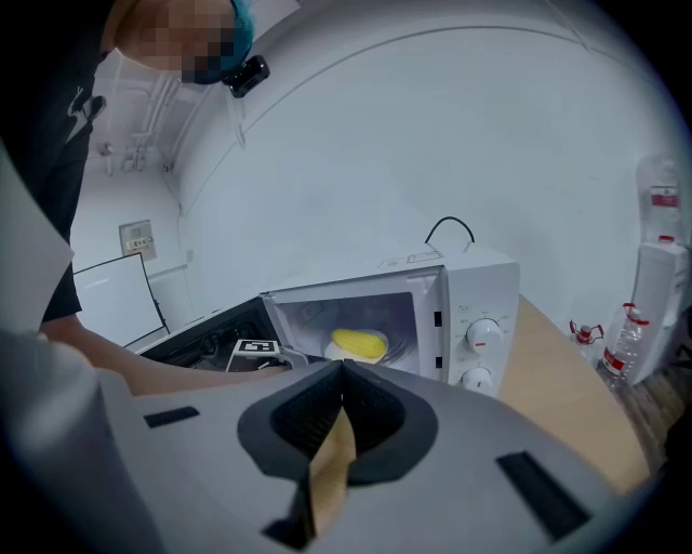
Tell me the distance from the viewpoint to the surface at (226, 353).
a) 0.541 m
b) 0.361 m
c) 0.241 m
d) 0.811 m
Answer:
c
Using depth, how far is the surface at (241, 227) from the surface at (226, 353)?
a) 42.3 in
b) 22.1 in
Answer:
a
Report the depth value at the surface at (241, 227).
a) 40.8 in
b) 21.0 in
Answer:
a
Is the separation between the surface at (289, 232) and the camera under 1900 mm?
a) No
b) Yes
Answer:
b
